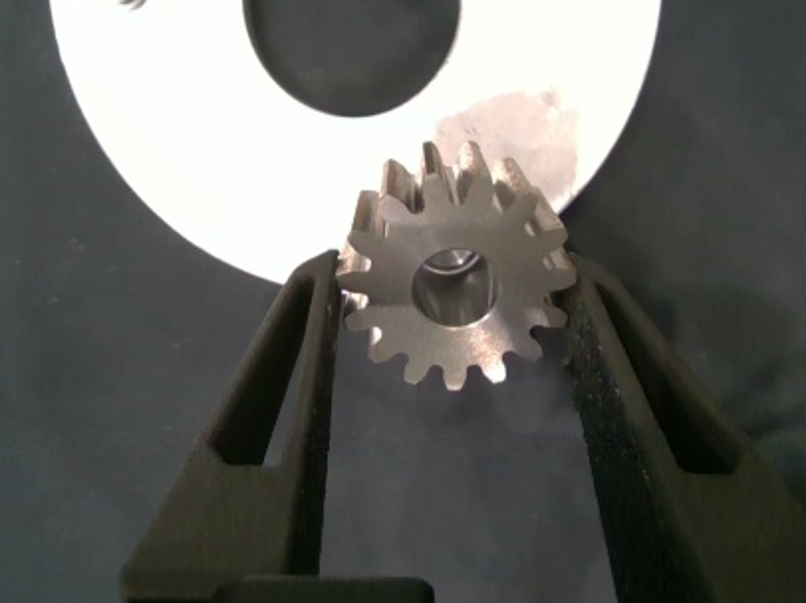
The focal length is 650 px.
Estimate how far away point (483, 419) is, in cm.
18.2
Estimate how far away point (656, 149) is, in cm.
15.9
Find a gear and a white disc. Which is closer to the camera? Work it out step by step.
Gear: pixel (427, 306), depth ≈ 11.6 cm
White disc: pixel (251, 167), depth ≈ 15.4 cm
Compare the depths: 11.6 < 15.4
Answer: gear
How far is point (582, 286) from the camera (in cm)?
10.7
